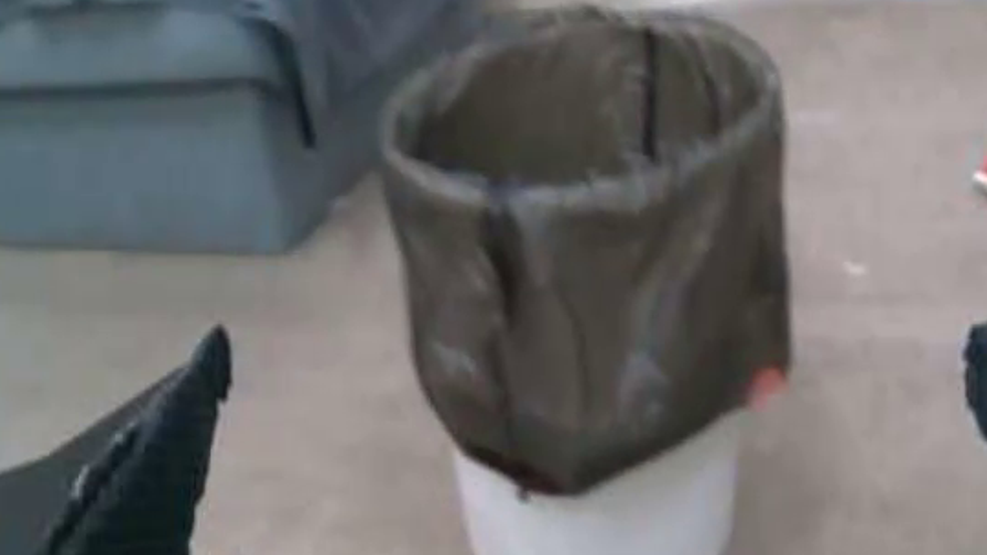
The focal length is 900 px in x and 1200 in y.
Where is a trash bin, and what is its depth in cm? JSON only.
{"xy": [546, 229], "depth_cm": 42.6}
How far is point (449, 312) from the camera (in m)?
0.48
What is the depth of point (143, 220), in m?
1.19
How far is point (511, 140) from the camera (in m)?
0.66
